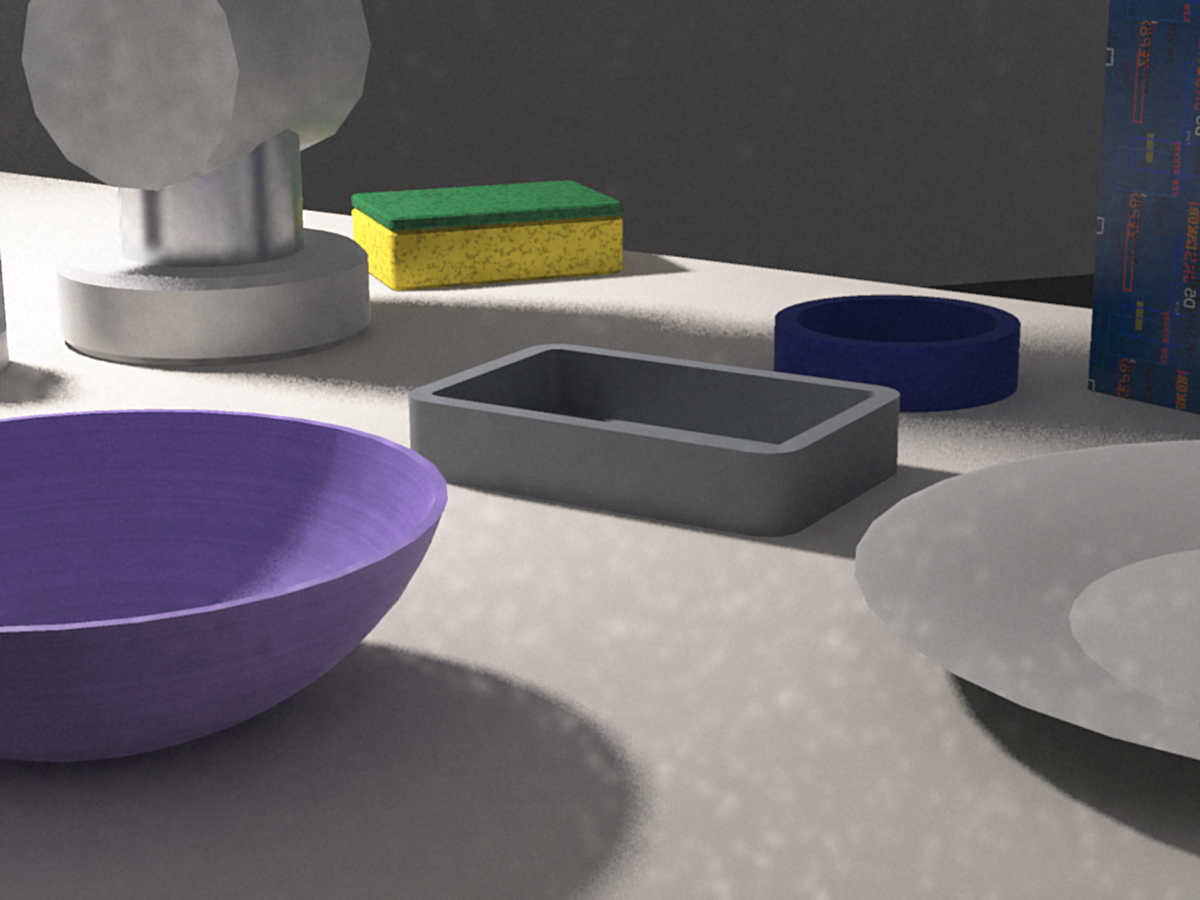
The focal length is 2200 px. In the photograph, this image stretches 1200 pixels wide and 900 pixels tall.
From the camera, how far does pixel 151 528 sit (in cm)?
59.8

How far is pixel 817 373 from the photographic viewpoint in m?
0.802

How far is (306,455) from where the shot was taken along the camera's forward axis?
59.2cm

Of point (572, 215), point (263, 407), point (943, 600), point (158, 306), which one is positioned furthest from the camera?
point (572, 215)

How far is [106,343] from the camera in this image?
0.871 meters

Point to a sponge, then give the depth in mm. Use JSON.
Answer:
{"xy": [488, 234], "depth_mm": 1010}

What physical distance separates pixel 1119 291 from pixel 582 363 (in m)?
0.199

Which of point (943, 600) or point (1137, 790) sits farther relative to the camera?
point (943, 600)

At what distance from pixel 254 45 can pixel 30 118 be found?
2.793 meters

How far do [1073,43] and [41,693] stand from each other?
3.789 meters

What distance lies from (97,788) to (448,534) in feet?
0.627

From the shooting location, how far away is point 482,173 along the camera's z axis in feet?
12.297

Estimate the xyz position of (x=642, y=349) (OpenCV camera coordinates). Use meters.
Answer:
(0.017, -0.041, 0.890)

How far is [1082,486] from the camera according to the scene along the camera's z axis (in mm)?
653

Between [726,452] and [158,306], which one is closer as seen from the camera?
[726,452]

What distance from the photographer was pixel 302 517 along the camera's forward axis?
58.7 centimetres

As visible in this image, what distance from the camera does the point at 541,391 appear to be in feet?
2.552

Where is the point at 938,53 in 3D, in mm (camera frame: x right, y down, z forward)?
(607, -711, 3949)
